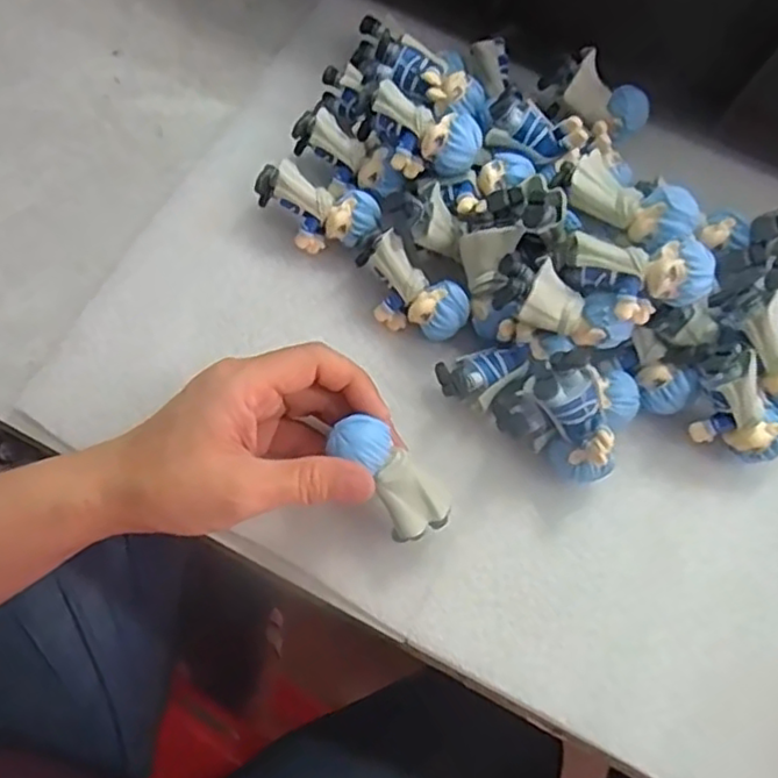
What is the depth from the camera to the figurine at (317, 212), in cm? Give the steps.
Edge pixels: (255, 179), (381, 230)
Actual span parallel to the image plane ≈ 6.8 cm
Apparent span = √((381 - 255)² + (230 - 179)²) = 136 px
Focal length ≈ 730 px
Depth = focal length × actual span / apparent span = 730 × 6.8 / 136 = 36.5 cm
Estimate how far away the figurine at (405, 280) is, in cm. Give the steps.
Edge pixels: (360, 250), (458, 332)
Actual span parallel to the image plane ≈ 6.1 cm
Apparent span = √((458 - 360)² + (332 - 250)²) = 128 px
Depth = focal length × actual span / apparent span = 730 × 6.1 / 128 = 34.8 cm
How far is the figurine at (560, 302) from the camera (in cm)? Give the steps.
Edge pixels: (498, 273), (633, 330)
Actual span parallel to the image plane ≈ 6.4 cm
Apparent span = √((633 - 498)² + (330 - 273)²) = 147 px
Depth = focal length × actual span / apparent span = 730 × 6.4 / 147 = 31.8 cm
